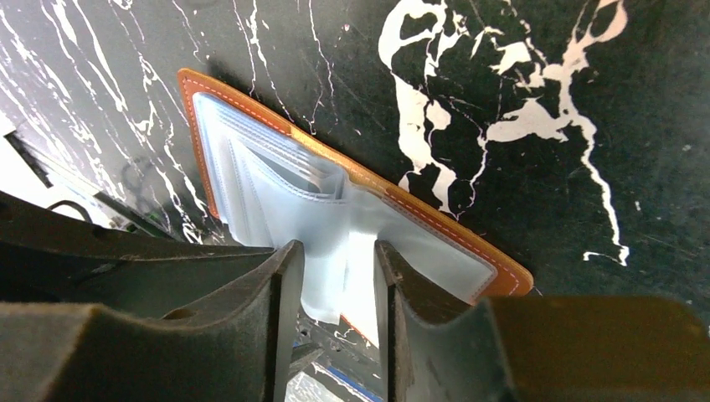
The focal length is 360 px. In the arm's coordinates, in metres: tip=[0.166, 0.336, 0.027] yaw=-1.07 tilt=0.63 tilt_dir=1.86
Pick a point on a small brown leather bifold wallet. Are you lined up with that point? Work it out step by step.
Small brown leather bifold wallet: at (289, 192)
Spot straight below the gripper: (348, 235)
Offset right in the image: about -0.029 m
Offset up in the image: about 0.012 m
Image right, in the arm's axes = (cos(yaw), sin(yaw)) = (cos(-1.07), sin(-1.07)) = (0.480, -0.877)
Image up, in the arm's axes = (-sin(yaw), cos(yaw)) = (0.877, 0.480)
Move = offset right * image right + offset up * image up = -0.029 * (0.480, -0.877) + 0.012 * (0.877, 0.480) = (-0.003, 0.031) m
Target = tip + move = (0.166, 0.336) + (-0.003, 0.031) = (0.163, 0.367) m
Distance to move = sqrt((-0.003)^2 + 0.031^2) = 0.031 m
Lined up (within 0.02 m)? 0.031 >= 0.02, so no
